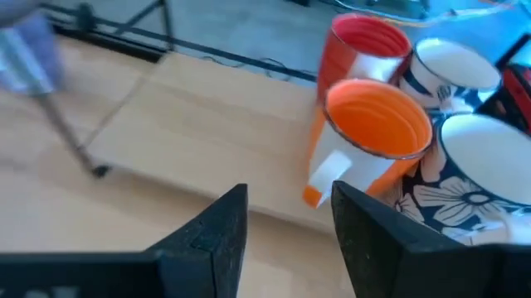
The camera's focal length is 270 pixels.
To get the blue mug at x=450, y=74 out of the picture by the longest sideways route, do I slide it right or left? Left.
If the photo is rotated 90 degrees clockwise, which ends up farther right: the white patterned mug at x=465, y=194 or the blue mug at x=450, y=74? The blue mug.
If the photo were flipped upside down, which of the white patterned mug at x=465, y=194 or the blue mug at x=450, y=74 would end up nearer the bottom edge? The blue mug.
